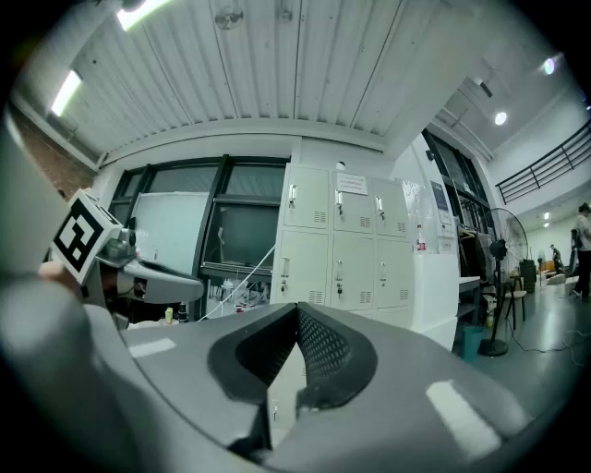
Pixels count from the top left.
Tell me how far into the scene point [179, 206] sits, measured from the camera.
1.57m
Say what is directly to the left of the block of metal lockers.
A dark-framed window
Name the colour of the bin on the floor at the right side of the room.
Teal
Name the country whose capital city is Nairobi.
Nairobi is the capital city of Kenya.
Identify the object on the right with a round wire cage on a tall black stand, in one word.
Fan
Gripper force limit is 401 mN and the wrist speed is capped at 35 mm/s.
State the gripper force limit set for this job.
401 mN
